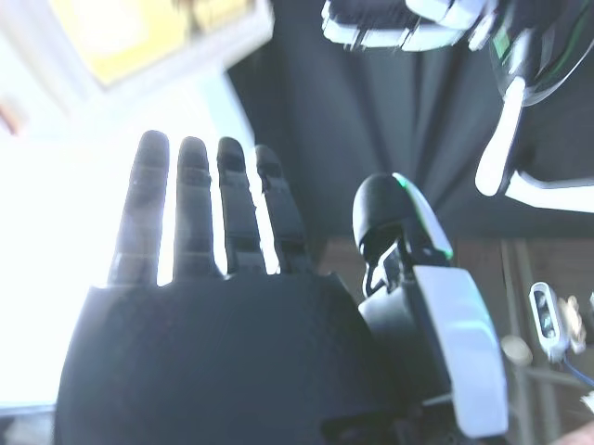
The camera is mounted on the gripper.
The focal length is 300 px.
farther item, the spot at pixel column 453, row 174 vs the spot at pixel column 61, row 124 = the spot at pixel column 453, row 174
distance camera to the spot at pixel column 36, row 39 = 12.5cm
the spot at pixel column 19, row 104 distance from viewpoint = 14.1cm
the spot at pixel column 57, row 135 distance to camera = 15.4cm
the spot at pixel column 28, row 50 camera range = 12.4cm
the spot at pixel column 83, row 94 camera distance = 14.8cm
